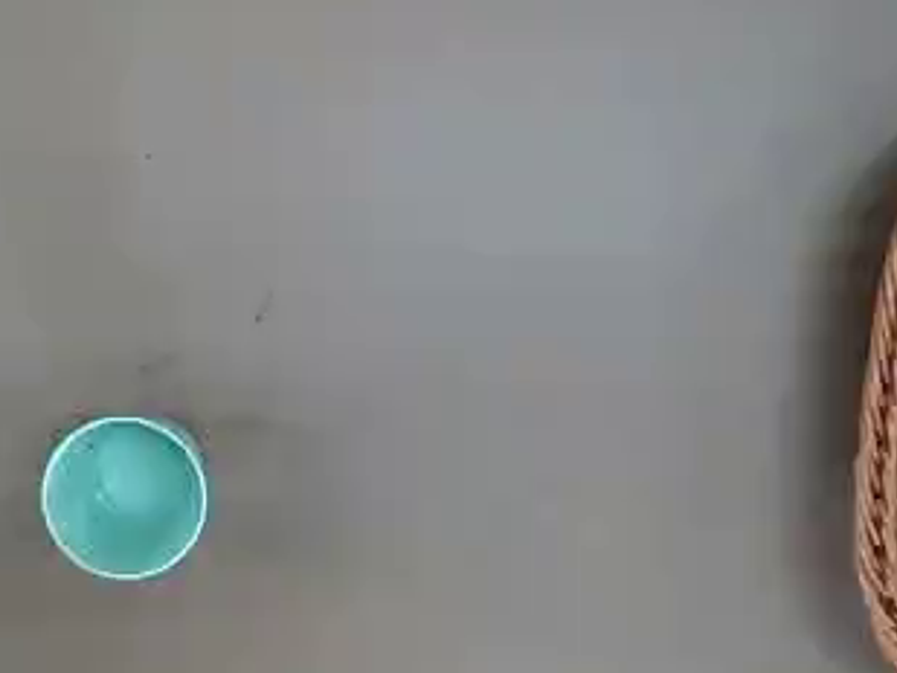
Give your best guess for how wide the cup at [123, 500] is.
Somewhere near 3.2 inches.
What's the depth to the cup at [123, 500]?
Close to 23.0 inches.
